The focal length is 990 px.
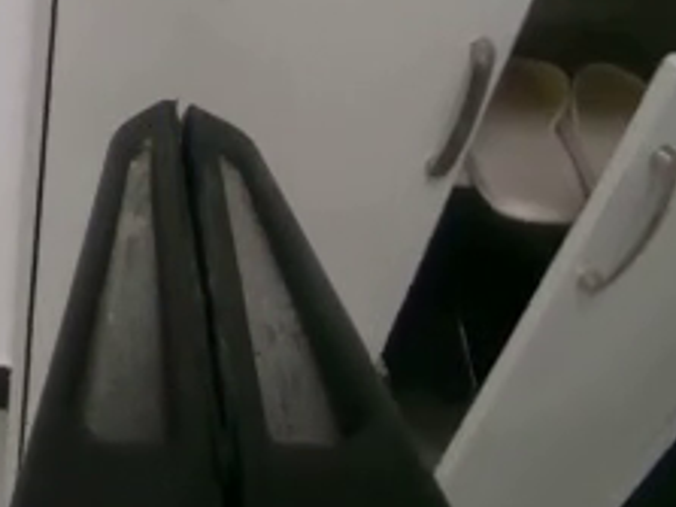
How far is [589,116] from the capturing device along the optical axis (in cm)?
77.9

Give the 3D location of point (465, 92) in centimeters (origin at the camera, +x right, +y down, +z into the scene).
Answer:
(6.6, -8.9, 57.3)

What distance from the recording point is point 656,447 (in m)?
0.857

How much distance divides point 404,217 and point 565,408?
0.568ft

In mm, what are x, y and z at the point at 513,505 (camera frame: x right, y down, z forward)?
(121, 182, 789)

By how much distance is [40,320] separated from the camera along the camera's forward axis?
2.003ft

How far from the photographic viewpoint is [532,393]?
659 millimetres

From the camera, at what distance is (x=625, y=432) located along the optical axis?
79.8 centimetres

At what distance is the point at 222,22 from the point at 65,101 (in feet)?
0.306

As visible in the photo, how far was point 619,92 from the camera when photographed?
2.571ft

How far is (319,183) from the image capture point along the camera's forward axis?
1.968 feet

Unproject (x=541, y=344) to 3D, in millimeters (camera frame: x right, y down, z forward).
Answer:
(110, 50, 611)

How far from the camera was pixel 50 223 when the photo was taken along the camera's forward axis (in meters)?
0.567

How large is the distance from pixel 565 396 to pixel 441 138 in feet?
0.661

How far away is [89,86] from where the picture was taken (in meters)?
0.507
